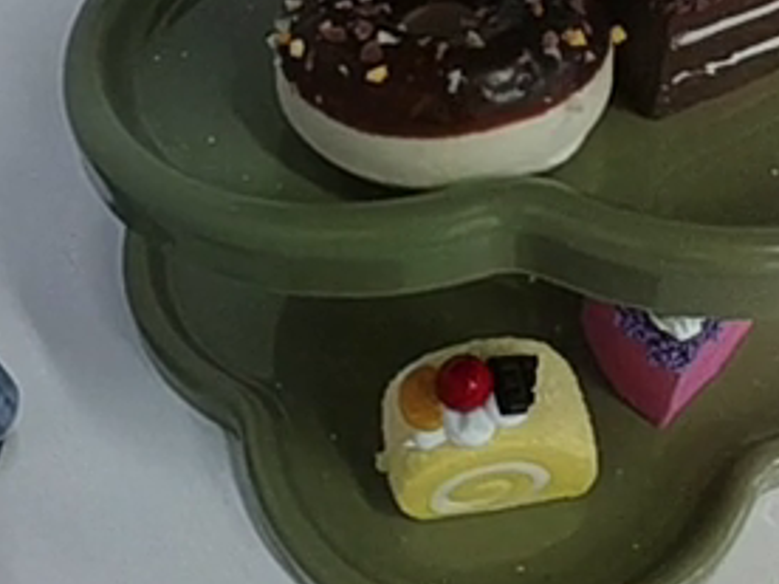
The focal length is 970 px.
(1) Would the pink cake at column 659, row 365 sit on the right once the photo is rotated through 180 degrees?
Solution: No
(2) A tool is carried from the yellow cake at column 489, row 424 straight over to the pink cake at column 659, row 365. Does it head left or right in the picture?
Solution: Right
